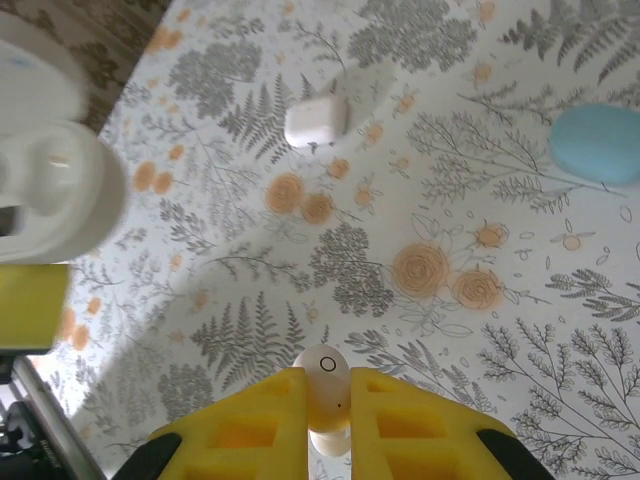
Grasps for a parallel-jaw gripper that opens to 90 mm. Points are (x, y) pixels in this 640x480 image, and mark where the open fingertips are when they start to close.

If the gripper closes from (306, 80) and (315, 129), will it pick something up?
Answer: No

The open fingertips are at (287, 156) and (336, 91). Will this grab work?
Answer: Yes

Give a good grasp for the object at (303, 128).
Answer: [[317, 162], [328, 90]]

